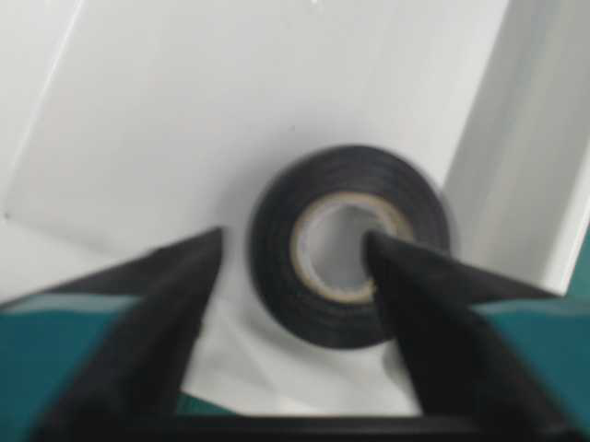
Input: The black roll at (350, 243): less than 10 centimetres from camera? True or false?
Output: false
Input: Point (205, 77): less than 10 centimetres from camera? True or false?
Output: false
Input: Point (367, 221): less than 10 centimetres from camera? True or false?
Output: false
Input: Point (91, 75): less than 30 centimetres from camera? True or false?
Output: true
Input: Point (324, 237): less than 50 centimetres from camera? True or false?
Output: true
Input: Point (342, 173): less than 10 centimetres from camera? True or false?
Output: false
